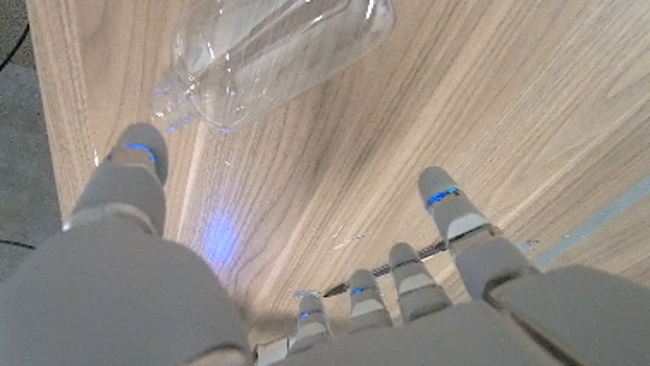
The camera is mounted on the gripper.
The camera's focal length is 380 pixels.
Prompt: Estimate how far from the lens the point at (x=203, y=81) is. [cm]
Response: About 23.3 cm from the camera.

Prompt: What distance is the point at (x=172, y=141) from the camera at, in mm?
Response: The depth is 278 mm.

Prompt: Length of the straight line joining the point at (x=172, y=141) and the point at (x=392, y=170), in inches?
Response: My estimate is 6.9 in.

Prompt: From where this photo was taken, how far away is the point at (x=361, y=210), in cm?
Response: Depth: 35.0 cm.

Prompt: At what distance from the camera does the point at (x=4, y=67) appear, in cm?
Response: Estimated at 101.4 cm.

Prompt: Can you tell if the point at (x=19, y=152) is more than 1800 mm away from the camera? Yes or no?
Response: no

